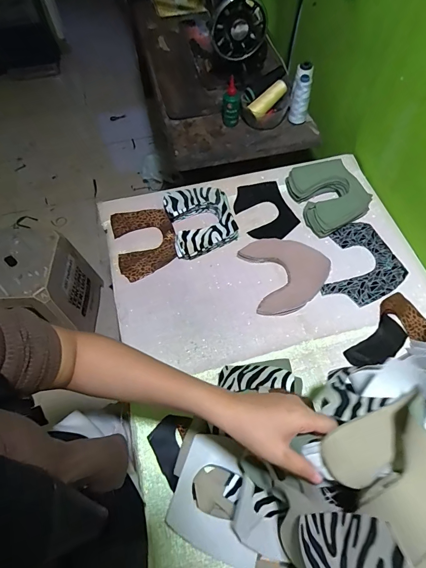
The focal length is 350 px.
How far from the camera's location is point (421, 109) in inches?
24.21

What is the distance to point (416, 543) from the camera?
0.252 metres

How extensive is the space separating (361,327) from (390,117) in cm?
42.6

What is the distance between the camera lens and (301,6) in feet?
2.794

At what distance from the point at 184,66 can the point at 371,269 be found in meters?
0.825

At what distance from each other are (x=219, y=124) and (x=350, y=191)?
0.398 m

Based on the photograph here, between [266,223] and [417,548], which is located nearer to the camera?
[417,548]

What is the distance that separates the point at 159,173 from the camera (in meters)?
1.650

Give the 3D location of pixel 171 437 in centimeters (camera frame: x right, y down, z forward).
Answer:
(-6.4, 23.7, 53.6)

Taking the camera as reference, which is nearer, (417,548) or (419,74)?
(417,548)

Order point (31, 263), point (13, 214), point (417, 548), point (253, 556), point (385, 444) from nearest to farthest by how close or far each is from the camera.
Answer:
1. point (417, 548)
2. point (385, 444)
3. point (253, 556)
4. point (31, 263)
5. point (13, 214)

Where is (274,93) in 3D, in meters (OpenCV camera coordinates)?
(0.151, -0.468, 0.851)

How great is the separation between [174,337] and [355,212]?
0.442 meters

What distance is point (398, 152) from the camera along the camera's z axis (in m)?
0.688

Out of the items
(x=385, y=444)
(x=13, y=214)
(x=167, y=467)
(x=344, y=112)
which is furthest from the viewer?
(x=13, y=214)

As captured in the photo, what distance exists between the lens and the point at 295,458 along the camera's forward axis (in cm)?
33.6

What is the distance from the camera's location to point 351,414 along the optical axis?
0.352m

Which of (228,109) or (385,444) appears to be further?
(228,109)

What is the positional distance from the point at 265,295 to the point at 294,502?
347 millimetres

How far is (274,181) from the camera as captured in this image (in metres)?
0.777

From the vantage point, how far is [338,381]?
0.425m

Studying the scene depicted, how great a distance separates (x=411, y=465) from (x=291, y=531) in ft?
0.635

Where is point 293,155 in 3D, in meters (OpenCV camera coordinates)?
(0.204, -0.325, 0.876)
